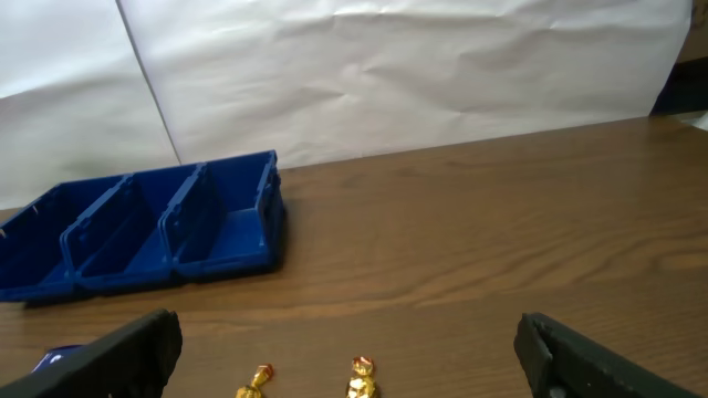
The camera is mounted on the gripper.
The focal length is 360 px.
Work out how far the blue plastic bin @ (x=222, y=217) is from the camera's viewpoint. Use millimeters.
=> About 484 millimeters
